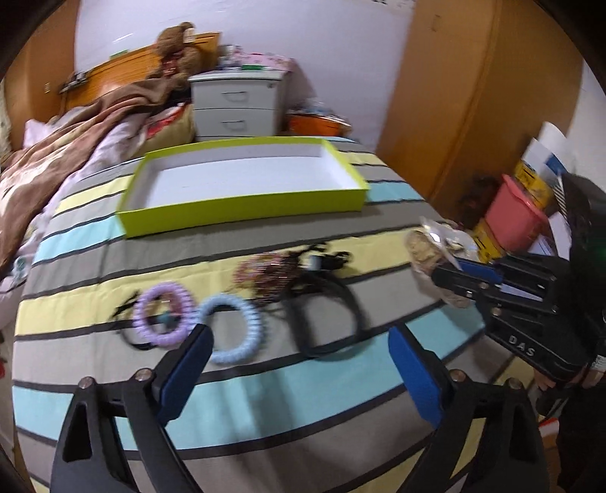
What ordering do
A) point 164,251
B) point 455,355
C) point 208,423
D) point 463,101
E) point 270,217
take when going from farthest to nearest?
point 463,101, point 270,217, point 164,251, point 455,355, point 208,423

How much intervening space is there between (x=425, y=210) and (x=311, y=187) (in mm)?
173

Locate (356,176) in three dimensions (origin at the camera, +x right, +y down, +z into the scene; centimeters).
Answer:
(7.2, -10.7, 27.5)

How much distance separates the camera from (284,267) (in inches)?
7.35

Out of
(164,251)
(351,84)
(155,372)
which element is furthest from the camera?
(351,84)

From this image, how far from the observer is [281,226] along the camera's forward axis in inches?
9.30

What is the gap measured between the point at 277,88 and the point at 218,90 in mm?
253

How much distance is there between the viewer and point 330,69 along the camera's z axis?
1.00 meters

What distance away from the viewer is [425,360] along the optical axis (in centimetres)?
7.7

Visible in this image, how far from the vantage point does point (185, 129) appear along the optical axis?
2.700ft

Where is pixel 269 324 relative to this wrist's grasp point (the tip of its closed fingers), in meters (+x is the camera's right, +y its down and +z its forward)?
(-0.022, 0.012, 0.037)

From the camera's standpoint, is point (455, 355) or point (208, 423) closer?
point (208, 423)

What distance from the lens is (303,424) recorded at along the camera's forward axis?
0.12 metres

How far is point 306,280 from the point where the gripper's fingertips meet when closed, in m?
0.05

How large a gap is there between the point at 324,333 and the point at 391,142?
4.097 feet

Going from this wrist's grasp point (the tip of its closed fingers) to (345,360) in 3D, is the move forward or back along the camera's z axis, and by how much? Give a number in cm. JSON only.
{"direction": "forward", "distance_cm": 2.6}

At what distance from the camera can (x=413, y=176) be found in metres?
0.84

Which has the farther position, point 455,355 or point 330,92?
point 330,92

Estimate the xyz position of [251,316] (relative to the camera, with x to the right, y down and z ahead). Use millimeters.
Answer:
(-35, 40, 164)

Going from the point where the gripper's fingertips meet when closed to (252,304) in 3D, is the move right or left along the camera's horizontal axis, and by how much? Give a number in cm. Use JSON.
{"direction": "left", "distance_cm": 3.5}

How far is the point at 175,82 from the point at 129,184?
95.1 cm

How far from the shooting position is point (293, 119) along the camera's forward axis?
106.7 centimetres

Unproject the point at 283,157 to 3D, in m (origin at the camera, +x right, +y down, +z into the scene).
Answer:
(-0.025, -0.162, 0.338)

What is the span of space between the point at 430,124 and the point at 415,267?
0.82 meters

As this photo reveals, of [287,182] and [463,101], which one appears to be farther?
[463,101]

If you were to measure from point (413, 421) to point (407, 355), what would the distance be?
0.10m

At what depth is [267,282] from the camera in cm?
18.2
